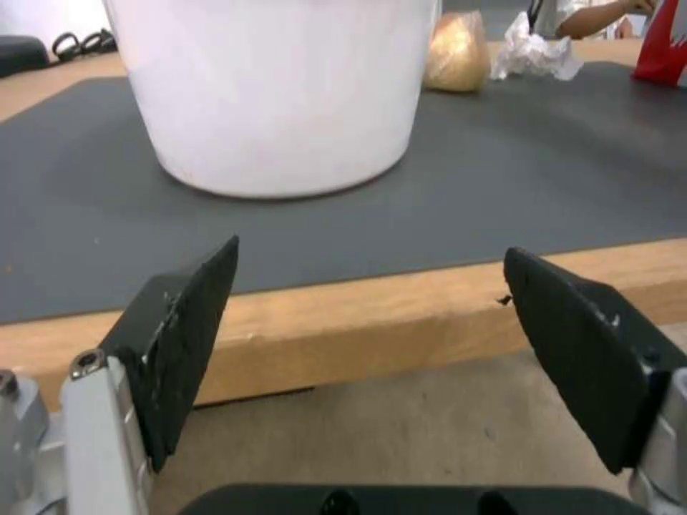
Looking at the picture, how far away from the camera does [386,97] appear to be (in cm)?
19.7

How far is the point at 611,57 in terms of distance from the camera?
0.589m

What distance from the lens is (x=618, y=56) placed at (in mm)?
602

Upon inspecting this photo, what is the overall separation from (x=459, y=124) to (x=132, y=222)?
267 millimetres

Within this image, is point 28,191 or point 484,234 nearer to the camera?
point 484,234

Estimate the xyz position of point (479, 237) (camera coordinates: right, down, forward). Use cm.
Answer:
(7.1, -0.8, 17.9)

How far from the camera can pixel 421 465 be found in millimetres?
925

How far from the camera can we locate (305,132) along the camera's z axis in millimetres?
182

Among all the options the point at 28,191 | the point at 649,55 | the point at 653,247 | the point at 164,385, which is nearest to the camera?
the point at 164,385

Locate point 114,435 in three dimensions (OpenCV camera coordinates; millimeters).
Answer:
(-42, 24, 63)

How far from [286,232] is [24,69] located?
54.5 cm

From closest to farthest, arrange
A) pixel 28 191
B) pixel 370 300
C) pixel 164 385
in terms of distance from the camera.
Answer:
pixel 164 385, pixel 370 300, pixel 28 191

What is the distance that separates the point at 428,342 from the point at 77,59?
0.684 metres

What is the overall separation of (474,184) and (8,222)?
0.882 ft

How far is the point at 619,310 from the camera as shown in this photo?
0.272ft

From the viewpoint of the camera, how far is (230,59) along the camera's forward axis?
158 millimetres

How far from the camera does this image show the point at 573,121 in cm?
32.1

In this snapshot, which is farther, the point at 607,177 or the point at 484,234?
the point at 607,177

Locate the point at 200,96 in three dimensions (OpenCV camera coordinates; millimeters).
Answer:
(-70, -60, 170)

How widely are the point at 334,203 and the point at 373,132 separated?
3.8 centimetres

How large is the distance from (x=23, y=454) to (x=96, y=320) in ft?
0.255

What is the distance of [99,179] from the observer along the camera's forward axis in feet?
0.739

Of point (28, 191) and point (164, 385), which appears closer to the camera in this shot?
point (164, 385)
